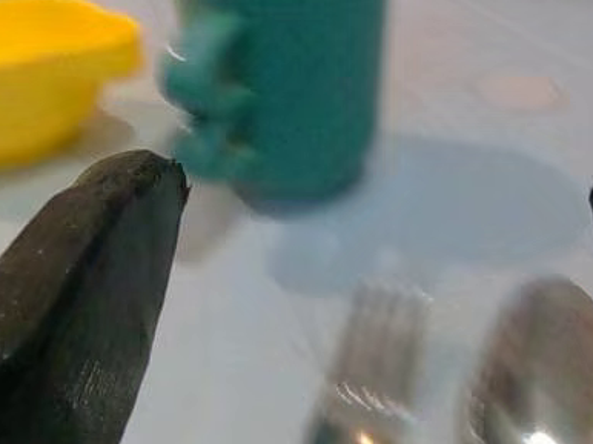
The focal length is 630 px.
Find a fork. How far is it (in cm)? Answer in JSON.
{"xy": [363, 410], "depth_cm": 16.1}
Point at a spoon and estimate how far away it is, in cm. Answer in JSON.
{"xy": [556, 404], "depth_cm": 14.7}
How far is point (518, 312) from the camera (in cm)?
17.0
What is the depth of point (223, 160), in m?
0.211
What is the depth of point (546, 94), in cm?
33.6
